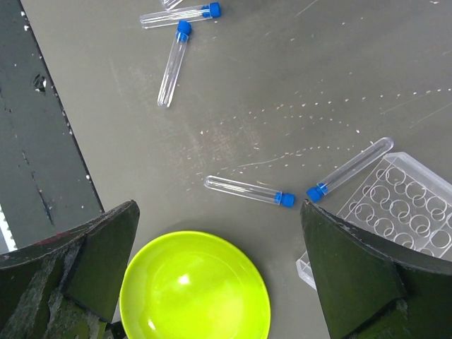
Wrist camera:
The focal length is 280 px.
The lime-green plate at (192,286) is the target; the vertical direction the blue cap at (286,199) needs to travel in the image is down.
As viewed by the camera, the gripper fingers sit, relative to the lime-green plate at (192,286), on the right.
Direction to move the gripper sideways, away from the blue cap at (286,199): left.
